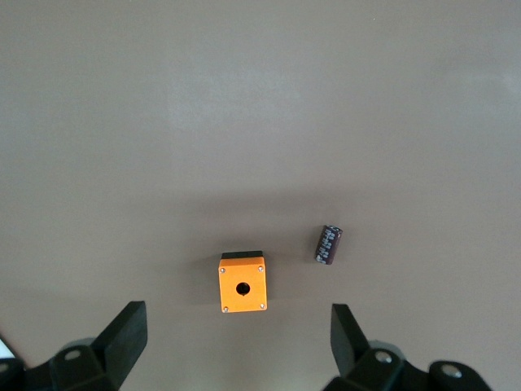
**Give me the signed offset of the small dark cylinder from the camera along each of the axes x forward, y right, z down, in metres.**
(0.525, 0.110, 0.079)

